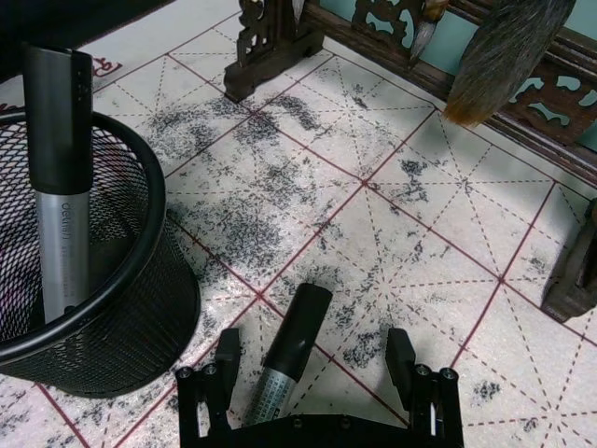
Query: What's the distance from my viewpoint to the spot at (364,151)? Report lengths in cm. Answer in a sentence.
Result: Its depth is about 25.4 cm.
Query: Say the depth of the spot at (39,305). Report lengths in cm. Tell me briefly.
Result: Depth: 18.3 cm.
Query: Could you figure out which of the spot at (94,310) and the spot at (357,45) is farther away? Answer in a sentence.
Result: The spot at (357,45) is the farther one.
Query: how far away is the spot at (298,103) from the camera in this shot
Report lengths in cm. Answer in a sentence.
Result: The camera is 27.5 cm from the spot at (298,103).
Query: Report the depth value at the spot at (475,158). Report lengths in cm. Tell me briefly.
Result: Close to 25.8 cm.
